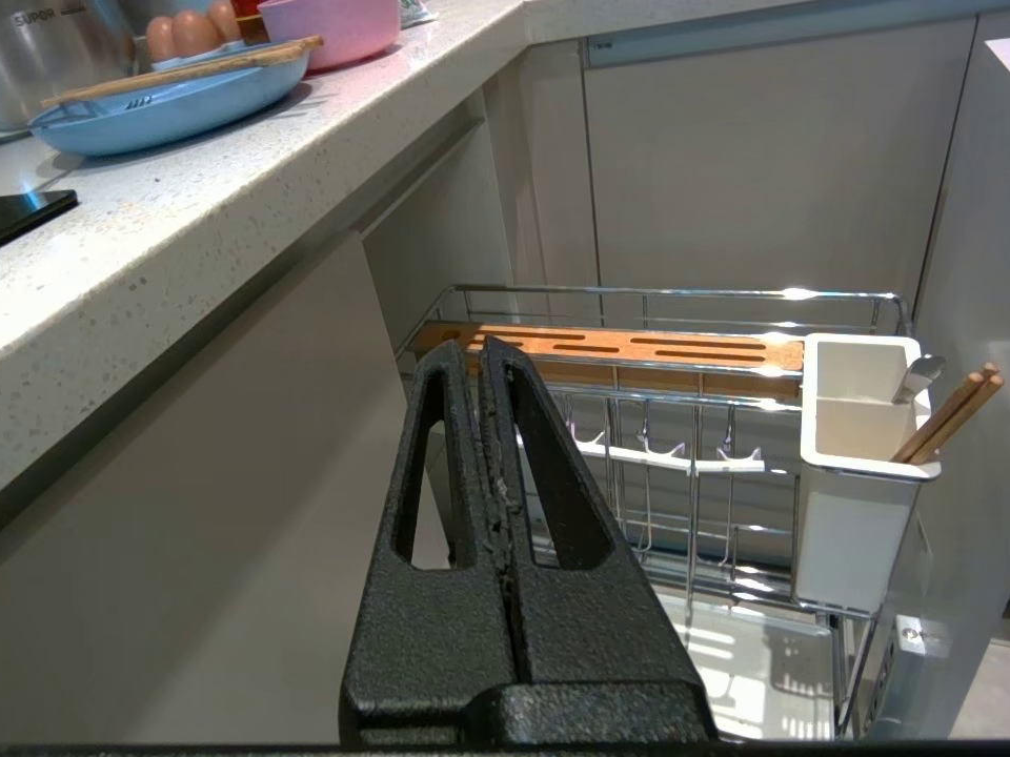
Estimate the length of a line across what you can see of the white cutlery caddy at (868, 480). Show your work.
Actual size ~ 21.7 cm
Edges: (862, 610), (875, 336)
Apparent size = sqrt((875 - 862)**2 + (610 - 336)**2) = 274 px
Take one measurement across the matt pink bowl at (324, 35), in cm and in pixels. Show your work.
Actual size ~ 10.0 cm
Edges: (269, 35), (396, 35)
Apparent size = 396 - 269 = 127 px
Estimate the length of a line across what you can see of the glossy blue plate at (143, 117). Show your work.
Actual size ~ 16.2 cm
Edges: (41, 138), (294, 87)
Apparent size = sqrt((294 - 41)**2 + (138 - 87)**2) = 258 px
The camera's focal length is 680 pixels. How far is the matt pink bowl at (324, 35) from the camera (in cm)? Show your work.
Distance = focal length * actual size / apparent size = 680 * 10.0 / 127 = 53.5 cm
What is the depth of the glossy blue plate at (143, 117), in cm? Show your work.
Distance = focal length * actual size / apparent size = 680 * 16.2 / 258 = 42.7 cm
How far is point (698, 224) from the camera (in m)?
0.72
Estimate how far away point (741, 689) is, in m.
0.74
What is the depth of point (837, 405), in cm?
51.1
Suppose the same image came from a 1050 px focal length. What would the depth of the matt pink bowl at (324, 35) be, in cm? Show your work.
Distance = focal length * actual size / apparent size = 1050 * 10.0 / 127 = 82.7 cm
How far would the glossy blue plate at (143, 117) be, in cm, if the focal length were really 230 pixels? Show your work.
Distance = focal length * actual size / apparent size = 230 * 16.2 / 258 = 14.4 cm
